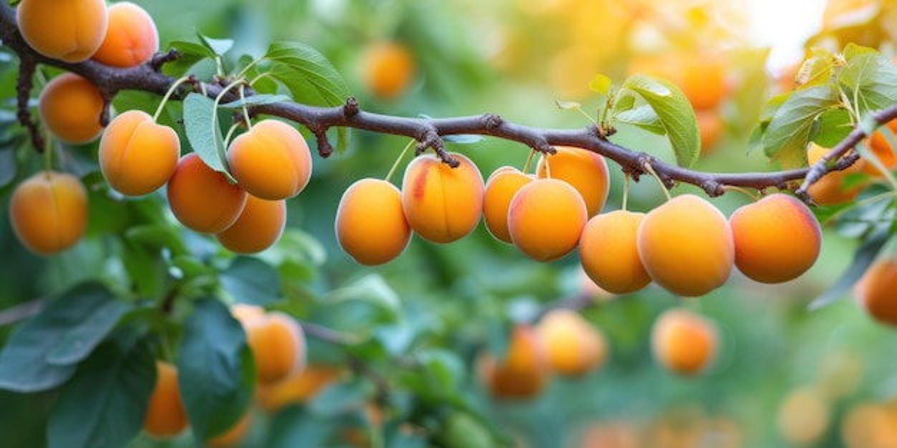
At full length, the background leaf at [214, 369] measures close to 82 mm.
In the depth comparison of the cluster of apricots at [576, 224] and the background leaf at [214, 369], the closer one is the cluster of apricots.
A ruler laid along the cluster of apricots at [576, 224] would read about 228 mm.
